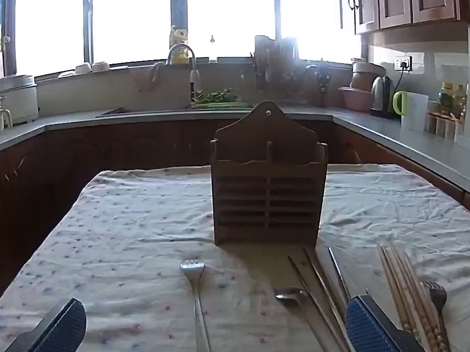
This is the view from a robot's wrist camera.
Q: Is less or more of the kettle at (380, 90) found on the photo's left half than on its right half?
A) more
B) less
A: B) less
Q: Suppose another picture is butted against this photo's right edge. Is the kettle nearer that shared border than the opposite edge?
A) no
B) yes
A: B) yes
